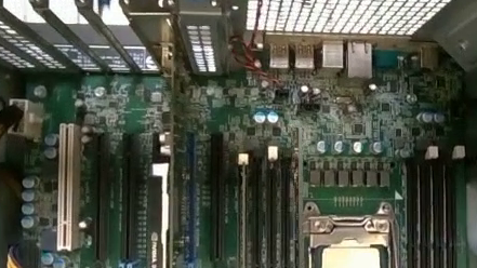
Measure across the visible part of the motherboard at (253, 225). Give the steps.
Actual span ≈ 31.1 cm
Edges: (24, 239), (455, 213)
Apparent span = √((455 − 24)² + (239 − 213)²) = 432 px
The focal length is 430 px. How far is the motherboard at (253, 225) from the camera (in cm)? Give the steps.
Distance = focal length × actual span ÷ apparent span = 430 × 31.1 ÷ 432 = 31.0 cm
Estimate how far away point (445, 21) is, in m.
0.251
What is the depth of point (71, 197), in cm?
28.5
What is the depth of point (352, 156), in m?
0.315
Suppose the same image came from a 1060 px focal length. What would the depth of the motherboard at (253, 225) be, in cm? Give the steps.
Distance = focal length × actual span ÷ apparent span = 1060 × 31.1 ÷ 432 = 76.3 cm
